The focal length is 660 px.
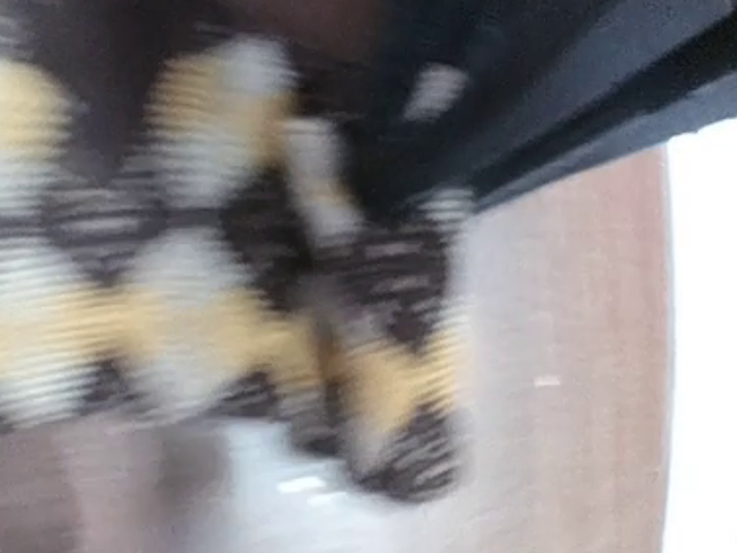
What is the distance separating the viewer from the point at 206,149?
120mm

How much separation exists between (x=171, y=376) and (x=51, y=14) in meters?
0.074

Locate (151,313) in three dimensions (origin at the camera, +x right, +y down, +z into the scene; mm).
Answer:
(-40, 7, 116)

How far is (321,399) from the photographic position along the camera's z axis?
0.126 meters

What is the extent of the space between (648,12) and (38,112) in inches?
4.07

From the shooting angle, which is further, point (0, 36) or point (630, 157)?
point (630, 157)

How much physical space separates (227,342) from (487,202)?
55 mm

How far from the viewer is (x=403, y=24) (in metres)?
0.111

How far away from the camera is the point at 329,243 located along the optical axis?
4.74 inches

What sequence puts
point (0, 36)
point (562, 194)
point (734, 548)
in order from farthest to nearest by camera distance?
point (734, 548)
point (562, 194)
point (0, 36)

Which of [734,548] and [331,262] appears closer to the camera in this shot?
[331,262]

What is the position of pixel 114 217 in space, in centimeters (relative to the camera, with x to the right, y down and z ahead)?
(-4.6, -1.1, 11.3)

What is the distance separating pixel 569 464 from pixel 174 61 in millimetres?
142

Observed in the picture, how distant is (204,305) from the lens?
11.9 cm

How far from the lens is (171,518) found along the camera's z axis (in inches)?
4.84

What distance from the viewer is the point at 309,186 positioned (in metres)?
0.123

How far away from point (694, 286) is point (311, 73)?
0.142 m

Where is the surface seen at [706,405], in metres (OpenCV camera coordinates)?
(0.115, 0.043, 0.201)

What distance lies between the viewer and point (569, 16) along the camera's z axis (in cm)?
7.8

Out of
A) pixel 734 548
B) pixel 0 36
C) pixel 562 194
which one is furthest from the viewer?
pixel 734 548

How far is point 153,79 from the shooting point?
12.0 cm

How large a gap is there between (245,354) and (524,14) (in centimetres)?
7.7

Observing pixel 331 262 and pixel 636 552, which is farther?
pixel 636 552
